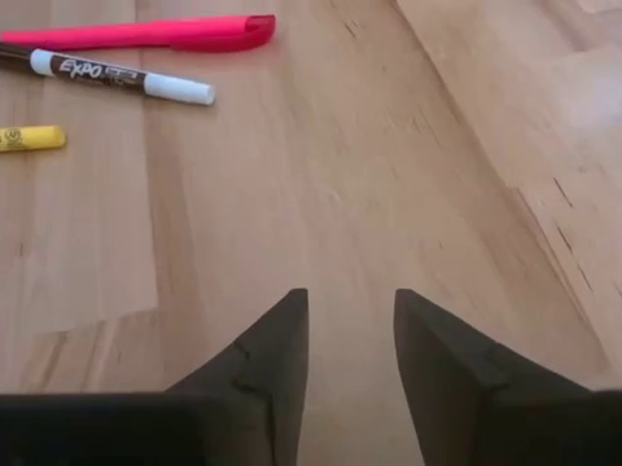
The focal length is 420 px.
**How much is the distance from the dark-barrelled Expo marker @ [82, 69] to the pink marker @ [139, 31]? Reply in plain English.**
The pink marker @ [139, 31] lies at a distance from the dark-barrelled Expo marker @ [82, 69] of about 3.4 cm.

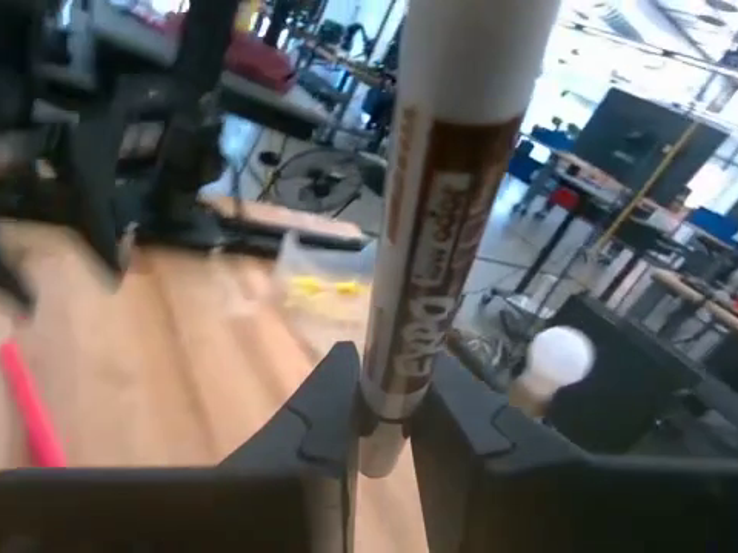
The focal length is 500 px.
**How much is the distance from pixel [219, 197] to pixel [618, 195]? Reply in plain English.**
Pixel [618, 195] lies at a distance from pixel [219, 197] of about 315.2 cm.

